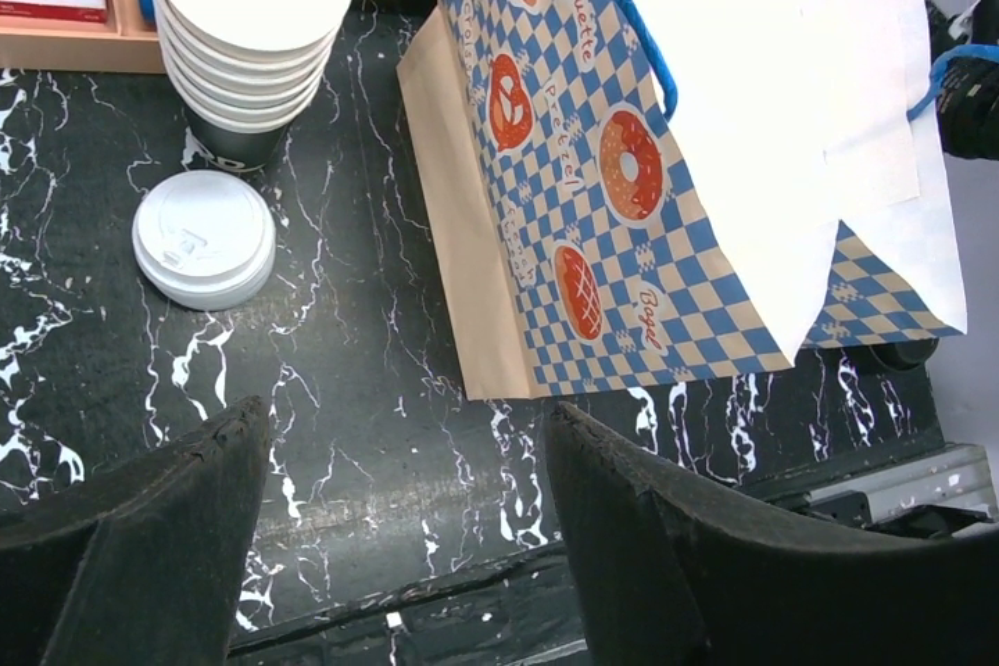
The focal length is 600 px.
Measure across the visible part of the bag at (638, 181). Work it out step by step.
Real size ≈ 30.3 cm
Opposite edges: (427, 207), (938, 145)
Size in the image = sqrt((938 - 427)^2 + (207 - 145)^2) = 515 px
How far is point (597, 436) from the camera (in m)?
0.111
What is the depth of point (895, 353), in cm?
57.7
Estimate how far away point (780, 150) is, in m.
0.235
